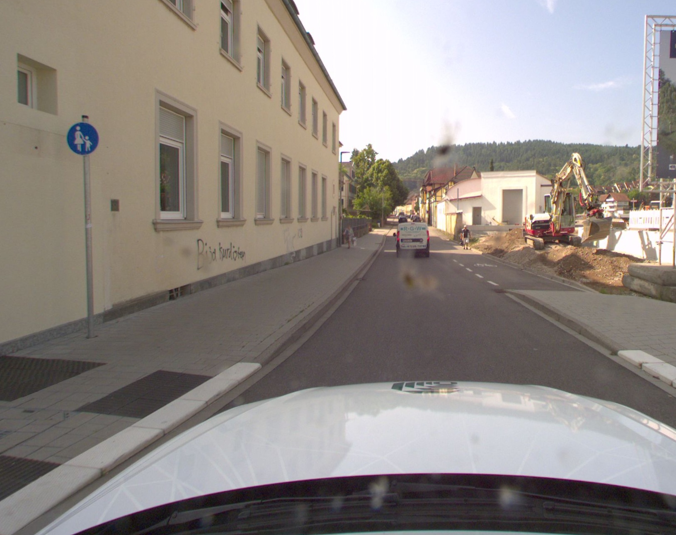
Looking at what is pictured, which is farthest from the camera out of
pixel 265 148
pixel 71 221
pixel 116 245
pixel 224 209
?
pixel 265 148

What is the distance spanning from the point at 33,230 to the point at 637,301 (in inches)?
366

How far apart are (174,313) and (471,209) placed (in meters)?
41.5

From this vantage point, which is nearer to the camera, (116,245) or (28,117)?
(28,117)

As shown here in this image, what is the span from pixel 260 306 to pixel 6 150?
404 centimetres

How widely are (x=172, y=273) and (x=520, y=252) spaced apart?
587 inches

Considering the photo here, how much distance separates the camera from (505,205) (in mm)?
41902

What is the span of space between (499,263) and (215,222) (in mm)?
12609

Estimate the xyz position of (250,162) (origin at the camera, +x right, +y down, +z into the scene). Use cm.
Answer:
(-238, -300, 1208)

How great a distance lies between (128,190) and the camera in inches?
283

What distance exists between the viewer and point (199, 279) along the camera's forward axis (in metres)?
9.53

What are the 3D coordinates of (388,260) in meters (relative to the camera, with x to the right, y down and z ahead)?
(2.52, -0.34, 19.30)

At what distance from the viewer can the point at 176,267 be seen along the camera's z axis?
341 inches

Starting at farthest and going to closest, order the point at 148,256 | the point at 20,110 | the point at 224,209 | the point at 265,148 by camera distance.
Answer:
the point at 265,148 → the point at 224,209 → the point at 148,256 → the point at 20,110

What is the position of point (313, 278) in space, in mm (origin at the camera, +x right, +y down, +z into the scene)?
(-572, 269, 11916)

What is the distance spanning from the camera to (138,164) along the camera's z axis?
7353mm

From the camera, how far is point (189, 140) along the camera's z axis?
900cm

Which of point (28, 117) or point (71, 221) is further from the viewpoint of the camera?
point (71, 221)

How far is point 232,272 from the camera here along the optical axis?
1107 cm

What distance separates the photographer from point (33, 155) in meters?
5.53

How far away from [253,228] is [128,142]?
551 centimetres

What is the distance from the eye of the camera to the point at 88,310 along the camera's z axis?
6533 millimetres

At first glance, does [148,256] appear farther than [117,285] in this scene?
Yes
